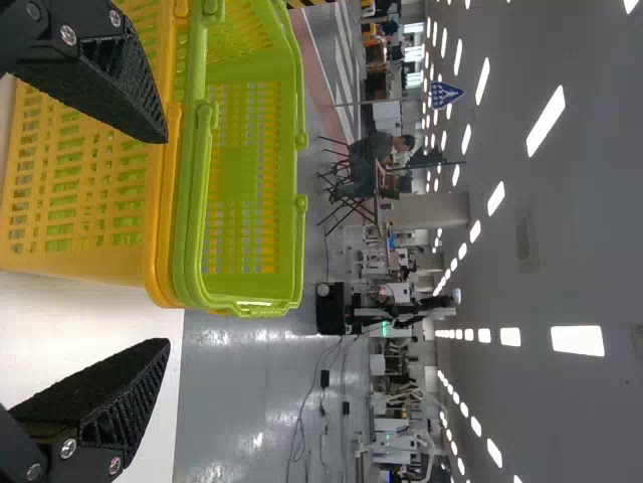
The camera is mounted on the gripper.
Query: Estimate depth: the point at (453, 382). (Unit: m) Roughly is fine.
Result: 8.73 meters.
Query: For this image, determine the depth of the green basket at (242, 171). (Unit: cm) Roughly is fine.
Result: 52 centimeters.
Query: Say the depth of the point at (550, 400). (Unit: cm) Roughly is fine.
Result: 469 centimeters.
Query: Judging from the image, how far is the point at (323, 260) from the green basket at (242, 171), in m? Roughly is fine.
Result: 4.47 meters.
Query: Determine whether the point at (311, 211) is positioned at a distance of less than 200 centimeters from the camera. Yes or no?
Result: No.
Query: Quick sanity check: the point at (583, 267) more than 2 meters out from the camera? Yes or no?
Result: Yes.
